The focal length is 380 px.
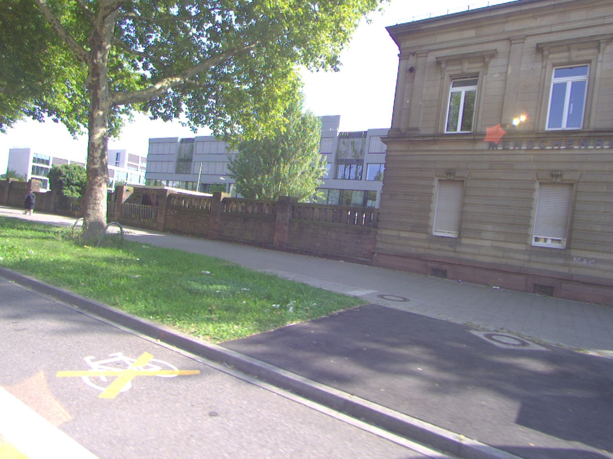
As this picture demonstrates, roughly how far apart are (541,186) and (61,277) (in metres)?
14.0

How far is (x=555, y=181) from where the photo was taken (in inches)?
488

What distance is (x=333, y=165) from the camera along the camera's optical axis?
57090mm

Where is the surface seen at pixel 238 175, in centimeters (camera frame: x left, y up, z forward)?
(606, 465, 3427)

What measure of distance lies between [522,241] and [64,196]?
32.0m

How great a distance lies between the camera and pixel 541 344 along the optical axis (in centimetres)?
618

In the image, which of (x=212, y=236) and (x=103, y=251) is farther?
(x=212, y=236)

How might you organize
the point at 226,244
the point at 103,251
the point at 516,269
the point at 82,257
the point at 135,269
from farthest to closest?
1. the point at 226,244
2. the point at 516,269
3. the point at 103,251
4. the point at 82,257
5. the point at 135,269

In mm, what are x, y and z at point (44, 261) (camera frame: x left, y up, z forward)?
(5525, -655, 8185)

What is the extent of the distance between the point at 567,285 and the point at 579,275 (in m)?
0.47

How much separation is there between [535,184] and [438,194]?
11.0 feet

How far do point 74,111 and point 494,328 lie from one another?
2562cm

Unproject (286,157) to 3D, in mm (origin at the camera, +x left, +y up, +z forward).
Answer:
(1821, 6471, 35571)

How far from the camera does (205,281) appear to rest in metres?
7.55

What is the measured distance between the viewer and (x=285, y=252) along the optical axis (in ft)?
59.5

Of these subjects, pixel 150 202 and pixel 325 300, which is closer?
pixel 325 300

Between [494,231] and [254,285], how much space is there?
9.63 meters

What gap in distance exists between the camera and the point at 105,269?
7.91 metres

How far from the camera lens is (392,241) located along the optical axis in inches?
604

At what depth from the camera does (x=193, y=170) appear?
2933 inches

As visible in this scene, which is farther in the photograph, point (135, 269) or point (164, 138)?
point (164, 138)

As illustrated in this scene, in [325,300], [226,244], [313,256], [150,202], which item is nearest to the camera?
[325,300]

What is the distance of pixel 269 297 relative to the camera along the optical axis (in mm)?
6966
